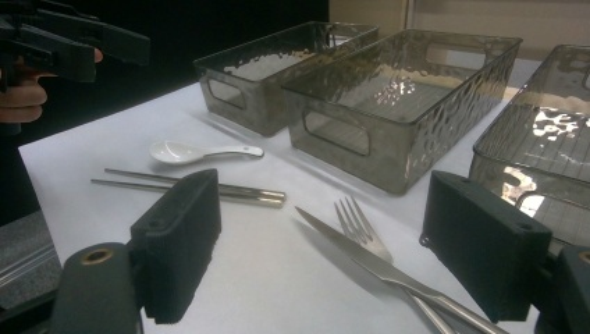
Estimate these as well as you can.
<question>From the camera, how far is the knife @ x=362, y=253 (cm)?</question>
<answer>Roughly 22.0 centimetres.</answer>
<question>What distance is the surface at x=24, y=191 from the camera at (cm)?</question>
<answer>Roughly 110.9 centimetres.</answer>
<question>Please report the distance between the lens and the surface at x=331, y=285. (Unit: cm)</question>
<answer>Roughly 21.4 centimetres.</answer>
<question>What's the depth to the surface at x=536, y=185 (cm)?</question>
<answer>Roughly 17.6 centimetres.</answer>
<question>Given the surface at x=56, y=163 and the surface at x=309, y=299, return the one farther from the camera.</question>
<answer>The surface at x=56, y=163.</answer>
